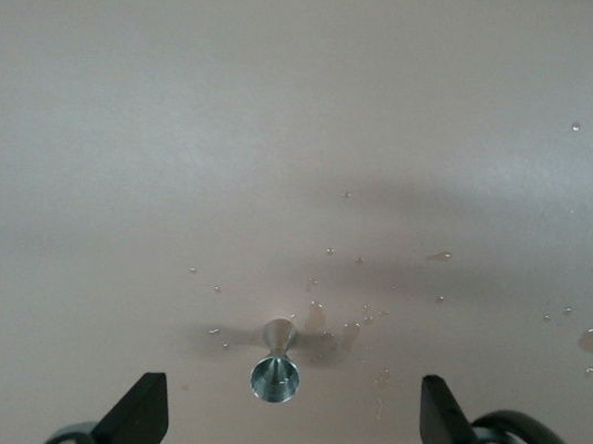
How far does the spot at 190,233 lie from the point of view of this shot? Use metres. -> The spot at 190,233 sits about 0.512 metres away.
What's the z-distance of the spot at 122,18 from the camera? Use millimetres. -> 487 millimetres, roughly.
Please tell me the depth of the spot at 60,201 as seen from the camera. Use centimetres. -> Depth: 51.0 centimetres.
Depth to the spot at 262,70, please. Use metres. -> About 0.490 metres from the camera.
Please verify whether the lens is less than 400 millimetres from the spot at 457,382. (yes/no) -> no
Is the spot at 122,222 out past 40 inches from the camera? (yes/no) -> no
